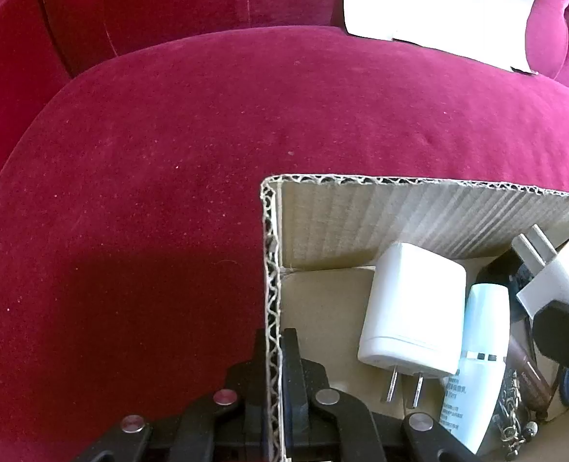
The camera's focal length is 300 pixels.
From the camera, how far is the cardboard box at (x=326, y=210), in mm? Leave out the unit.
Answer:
124
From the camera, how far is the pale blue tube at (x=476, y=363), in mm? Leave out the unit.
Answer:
108
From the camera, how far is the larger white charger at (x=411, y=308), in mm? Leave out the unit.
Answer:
117
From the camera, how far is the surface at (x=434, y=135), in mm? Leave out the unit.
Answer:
204
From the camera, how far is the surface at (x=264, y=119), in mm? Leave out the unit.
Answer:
208
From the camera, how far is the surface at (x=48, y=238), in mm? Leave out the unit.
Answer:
169
